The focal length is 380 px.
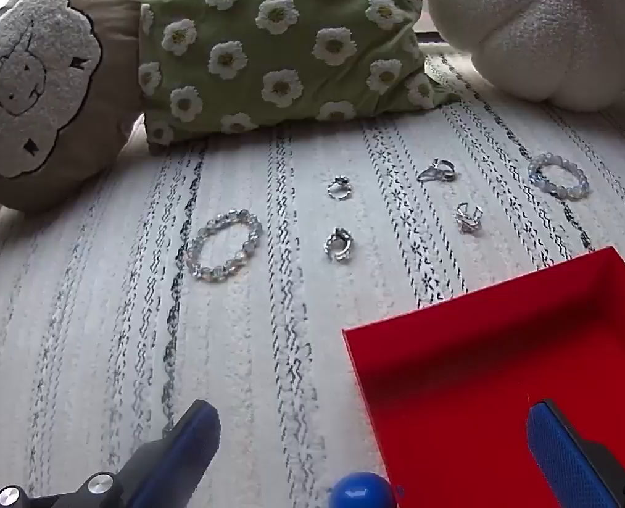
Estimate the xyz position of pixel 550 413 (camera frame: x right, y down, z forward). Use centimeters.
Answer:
(6.7, 4.4, 8.5)

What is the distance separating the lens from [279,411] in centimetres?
23.1

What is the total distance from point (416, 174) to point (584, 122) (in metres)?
0.284

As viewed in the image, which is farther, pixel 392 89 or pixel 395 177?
pixel 392 89

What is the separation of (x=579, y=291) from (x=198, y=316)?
11.57 inches

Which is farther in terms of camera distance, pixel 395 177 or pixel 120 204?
pixel 120 204

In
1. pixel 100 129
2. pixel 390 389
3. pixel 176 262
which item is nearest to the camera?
pixel 390 389

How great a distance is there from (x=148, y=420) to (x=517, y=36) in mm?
539

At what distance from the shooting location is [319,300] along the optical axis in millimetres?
281

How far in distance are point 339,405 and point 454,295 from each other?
117 mm

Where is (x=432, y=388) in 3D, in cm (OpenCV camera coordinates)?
(7.4, 8.4, 21.9)

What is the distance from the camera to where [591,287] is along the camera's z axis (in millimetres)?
225

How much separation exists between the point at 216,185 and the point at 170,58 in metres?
0.178

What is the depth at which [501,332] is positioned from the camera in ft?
0.751

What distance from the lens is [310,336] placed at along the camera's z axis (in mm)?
263

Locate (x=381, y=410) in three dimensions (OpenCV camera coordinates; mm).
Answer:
(41, 96, 217)

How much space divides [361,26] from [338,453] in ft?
1.343

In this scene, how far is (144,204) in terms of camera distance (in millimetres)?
406

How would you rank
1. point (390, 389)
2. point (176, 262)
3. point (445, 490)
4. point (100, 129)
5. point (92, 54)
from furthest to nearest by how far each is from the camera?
point (100, 129) > point (92, 54) > point (176, 262) > point (390, 389) > point (445, 490)

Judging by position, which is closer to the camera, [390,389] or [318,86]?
[390,389]

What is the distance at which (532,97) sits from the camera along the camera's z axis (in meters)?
0.414

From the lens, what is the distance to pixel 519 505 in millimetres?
159

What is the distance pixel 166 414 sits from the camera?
0.242 metres
